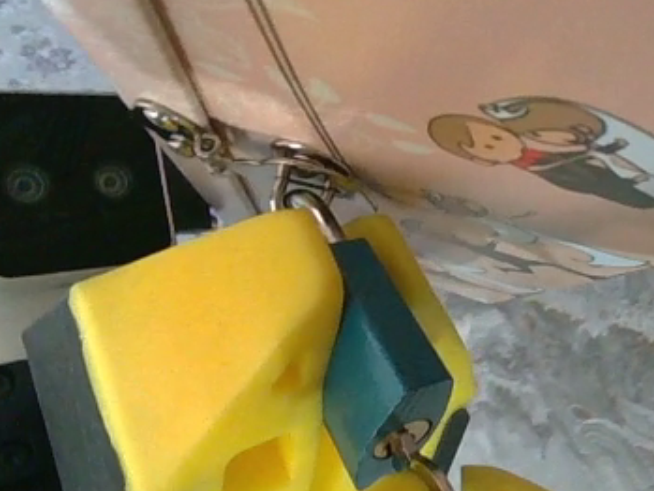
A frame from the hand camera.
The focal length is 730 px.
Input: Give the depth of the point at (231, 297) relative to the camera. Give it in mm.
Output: 96 mm
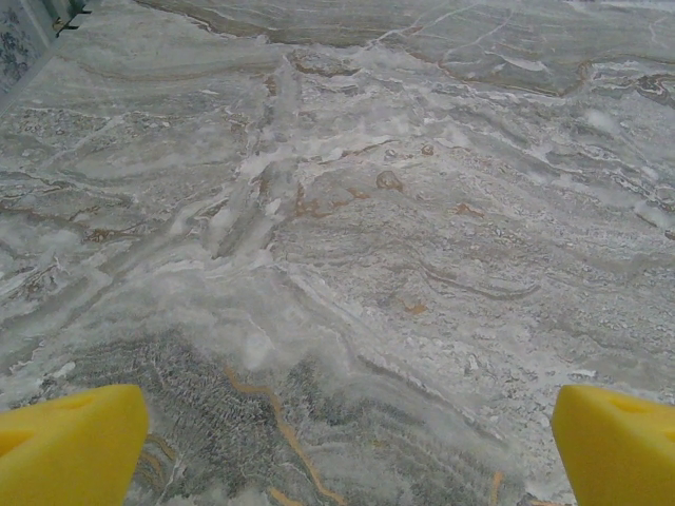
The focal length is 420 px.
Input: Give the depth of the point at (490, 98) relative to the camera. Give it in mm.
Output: 262 mm
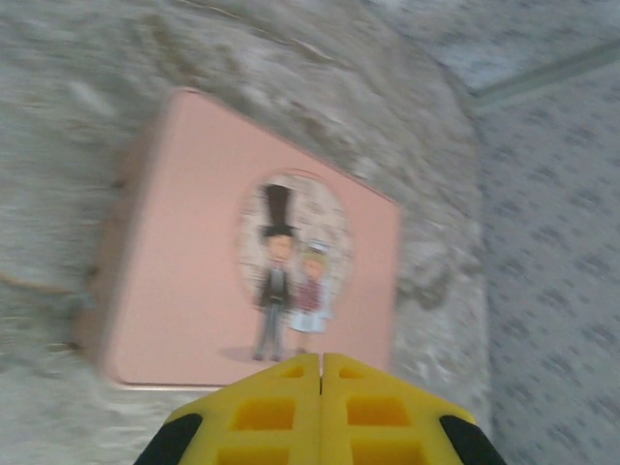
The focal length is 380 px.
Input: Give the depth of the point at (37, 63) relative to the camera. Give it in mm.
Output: 252 mm
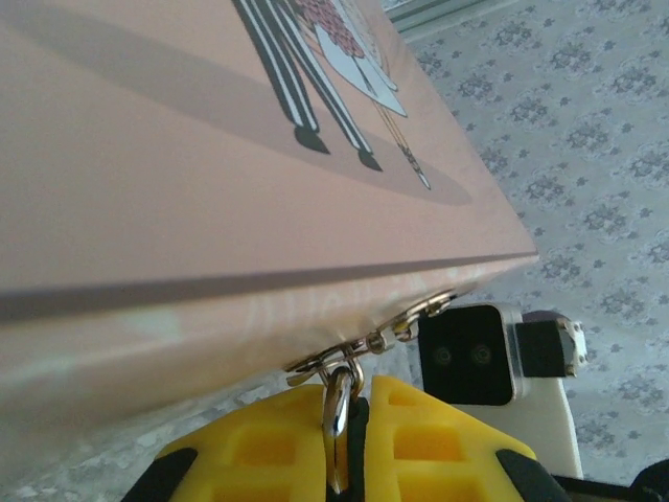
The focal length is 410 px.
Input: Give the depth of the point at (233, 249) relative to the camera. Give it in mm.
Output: 49 mm
